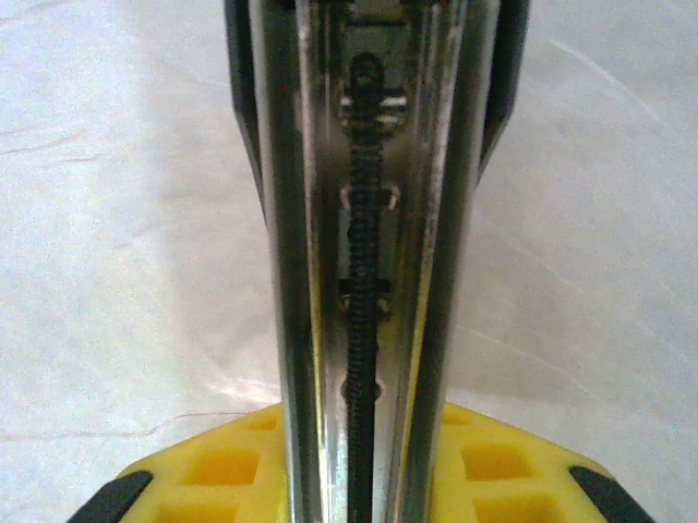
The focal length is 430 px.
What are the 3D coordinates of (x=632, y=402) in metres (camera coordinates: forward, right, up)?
(0.094, 0.064, -0.031)

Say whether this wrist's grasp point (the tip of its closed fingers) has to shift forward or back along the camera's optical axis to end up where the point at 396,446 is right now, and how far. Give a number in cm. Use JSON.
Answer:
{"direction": "back", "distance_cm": 3.1}

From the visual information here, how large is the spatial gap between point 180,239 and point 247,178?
25 mm

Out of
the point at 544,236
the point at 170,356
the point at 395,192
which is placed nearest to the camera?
the point at 395,192

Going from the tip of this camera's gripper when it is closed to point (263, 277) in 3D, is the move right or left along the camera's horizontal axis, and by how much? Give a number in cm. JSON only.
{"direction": "left", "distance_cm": 2.2}

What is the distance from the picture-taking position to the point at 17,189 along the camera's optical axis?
11.9cm

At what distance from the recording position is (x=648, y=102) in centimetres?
7.9

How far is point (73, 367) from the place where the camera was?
0.430ft

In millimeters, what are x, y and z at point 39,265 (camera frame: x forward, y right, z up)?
(124, -89, -1)

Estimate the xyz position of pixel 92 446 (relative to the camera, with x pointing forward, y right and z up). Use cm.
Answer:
(13.8, -8.2, -6.0)

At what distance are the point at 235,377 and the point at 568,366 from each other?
8.4cm

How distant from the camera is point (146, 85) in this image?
102 mm

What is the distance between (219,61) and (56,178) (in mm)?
58

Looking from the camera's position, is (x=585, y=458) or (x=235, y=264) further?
(x=235, y=264)

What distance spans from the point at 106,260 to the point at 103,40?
56 mm

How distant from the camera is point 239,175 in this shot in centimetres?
10.2

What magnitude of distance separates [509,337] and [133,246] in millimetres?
98

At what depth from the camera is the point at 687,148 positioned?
0.080 metres

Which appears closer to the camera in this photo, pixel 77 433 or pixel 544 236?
pixel 544 236

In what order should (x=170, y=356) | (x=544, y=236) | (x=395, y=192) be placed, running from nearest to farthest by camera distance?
(x=395, y=192) → (x=544, y=236) → (x=170, y=356)

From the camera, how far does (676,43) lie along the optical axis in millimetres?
76

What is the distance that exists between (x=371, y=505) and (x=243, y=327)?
0.199 ft

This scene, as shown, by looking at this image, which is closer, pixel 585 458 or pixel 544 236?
pixel 585 458

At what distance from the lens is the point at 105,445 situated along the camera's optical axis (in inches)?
5.38

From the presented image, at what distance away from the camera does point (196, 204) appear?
0.107m

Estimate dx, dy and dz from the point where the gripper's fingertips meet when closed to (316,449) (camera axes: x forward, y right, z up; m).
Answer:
(-0.030, -0.005, 0.008)

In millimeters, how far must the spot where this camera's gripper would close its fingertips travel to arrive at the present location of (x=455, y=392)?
28
